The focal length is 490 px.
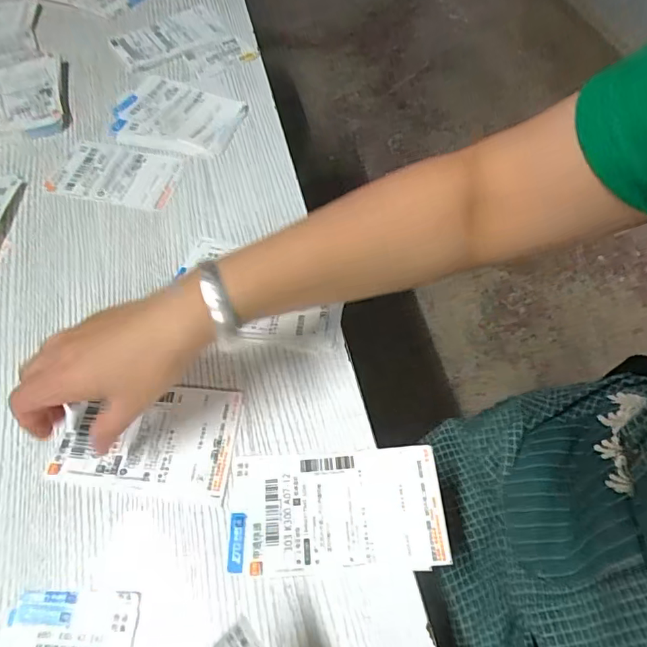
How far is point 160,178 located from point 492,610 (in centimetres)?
47.9

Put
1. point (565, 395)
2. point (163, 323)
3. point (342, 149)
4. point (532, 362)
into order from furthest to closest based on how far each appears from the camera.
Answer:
point (342, 149)
point (532, 362)
point (565, 395)
point (163, 323)

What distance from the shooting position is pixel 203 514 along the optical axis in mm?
330

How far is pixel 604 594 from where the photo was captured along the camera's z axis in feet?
1.040

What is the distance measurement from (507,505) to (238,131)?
438 mm

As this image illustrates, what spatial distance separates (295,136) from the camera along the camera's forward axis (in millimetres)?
1335

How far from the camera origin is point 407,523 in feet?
1.064

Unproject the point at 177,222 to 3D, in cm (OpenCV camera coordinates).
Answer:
(-13.8, -9.5, 46.3)

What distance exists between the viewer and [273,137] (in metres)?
0.523

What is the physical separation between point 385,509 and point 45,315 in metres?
0.320

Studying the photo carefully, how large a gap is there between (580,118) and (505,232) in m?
0.075

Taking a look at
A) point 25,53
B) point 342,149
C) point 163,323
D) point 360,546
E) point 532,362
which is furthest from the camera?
point 342,149

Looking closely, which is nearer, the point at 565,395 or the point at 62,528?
the point at 62,528

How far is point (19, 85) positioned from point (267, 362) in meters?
0.455

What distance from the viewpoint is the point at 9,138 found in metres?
0.522

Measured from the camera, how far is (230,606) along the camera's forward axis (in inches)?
11.84

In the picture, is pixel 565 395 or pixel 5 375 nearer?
pixel 5 375

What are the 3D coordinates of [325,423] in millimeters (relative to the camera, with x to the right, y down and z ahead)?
(1, 74, 363)

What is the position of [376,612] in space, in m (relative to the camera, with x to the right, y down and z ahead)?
(0.032, 0.177, 0.298)

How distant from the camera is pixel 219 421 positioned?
36.4cm

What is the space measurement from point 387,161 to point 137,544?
1.349 metres

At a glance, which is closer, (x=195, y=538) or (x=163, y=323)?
(x=163, y=323)

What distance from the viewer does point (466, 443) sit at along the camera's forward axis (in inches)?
16.80
